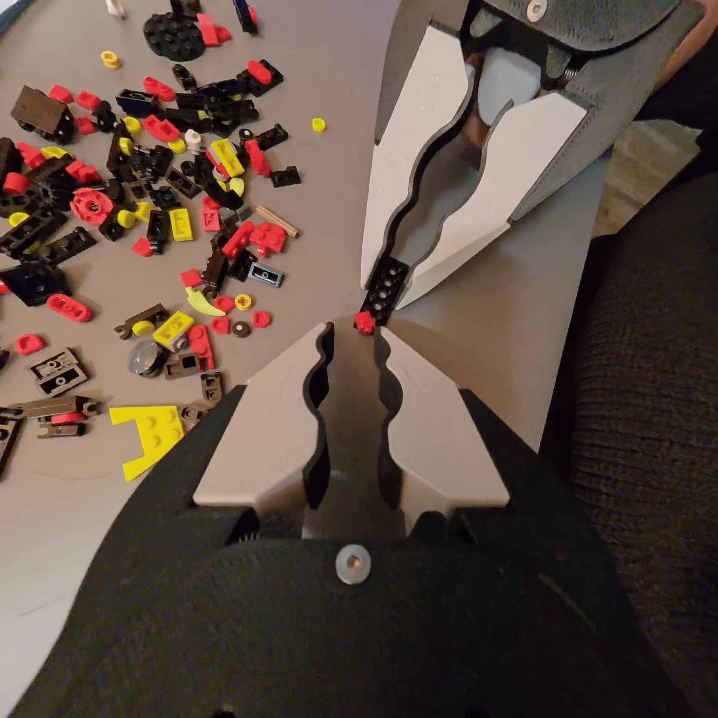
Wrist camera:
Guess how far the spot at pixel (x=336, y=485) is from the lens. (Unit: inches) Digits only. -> 5.6
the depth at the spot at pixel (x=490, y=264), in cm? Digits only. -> 19.2
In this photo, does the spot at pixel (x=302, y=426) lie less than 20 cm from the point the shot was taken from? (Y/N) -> Y
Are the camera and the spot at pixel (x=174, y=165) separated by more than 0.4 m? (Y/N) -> N
